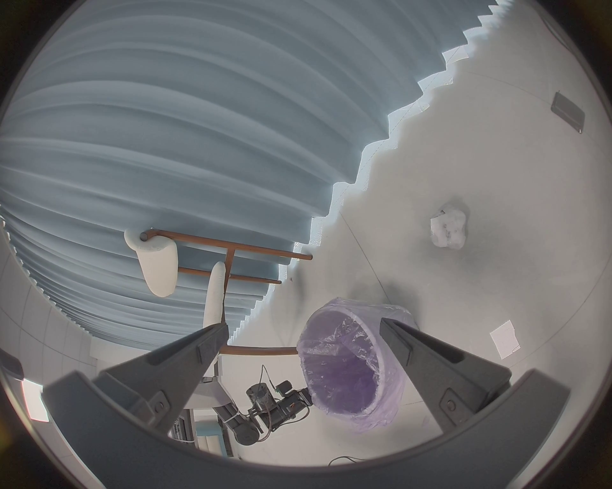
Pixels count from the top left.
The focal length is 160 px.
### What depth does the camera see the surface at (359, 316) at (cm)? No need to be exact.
~25cm

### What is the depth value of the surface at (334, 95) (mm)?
~382mm

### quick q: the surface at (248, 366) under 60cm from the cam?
Nope

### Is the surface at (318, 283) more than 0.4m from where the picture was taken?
Yep

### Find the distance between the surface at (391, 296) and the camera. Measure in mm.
~444mm

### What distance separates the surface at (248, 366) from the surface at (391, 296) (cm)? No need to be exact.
~152cm

